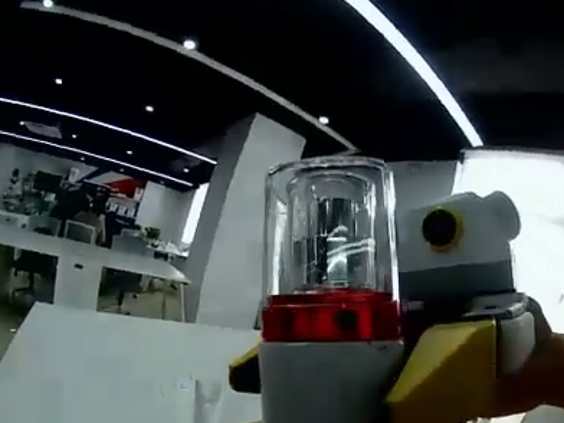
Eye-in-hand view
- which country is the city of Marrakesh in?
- Morocco
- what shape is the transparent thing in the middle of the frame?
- It's a cylinder with a slightly domed top.
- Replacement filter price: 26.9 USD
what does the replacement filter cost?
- 26.9 USD
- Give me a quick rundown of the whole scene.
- It's an indoor office-like space with a dark ceiling and bright strip lights. A see-through vessel on a red and pale base stands close to the camera, next to grey and yellow parts. Desks and chairs are visible in the background on the left.
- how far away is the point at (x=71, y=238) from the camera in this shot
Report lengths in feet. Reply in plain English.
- 9.7 feet from the camera.
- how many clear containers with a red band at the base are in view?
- There is one.
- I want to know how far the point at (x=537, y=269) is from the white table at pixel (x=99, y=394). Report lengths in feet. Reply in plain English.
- Straight line: 8.9 feet.
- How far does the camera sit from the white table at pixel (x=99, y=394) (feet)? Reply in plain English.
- Depth: 1.6 feet.
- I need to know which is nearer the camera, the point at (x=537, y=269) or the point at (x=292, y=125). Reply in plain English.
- The closer one is the point at (x=537, y=269).
